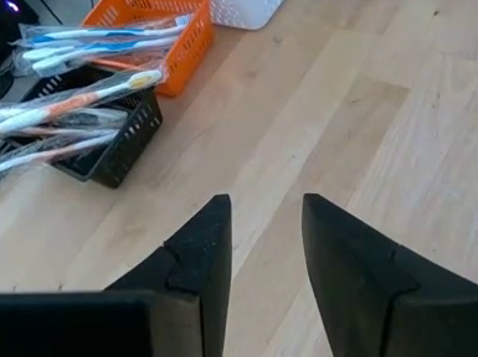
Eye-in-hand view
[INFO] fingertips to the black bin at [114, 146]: 271 mm
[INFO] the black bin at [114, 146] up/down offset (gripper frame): down 74 mm
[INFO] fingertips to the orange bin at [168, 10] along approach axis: 393 mm
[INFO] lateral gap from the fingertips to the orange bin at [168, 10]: left 80 mm
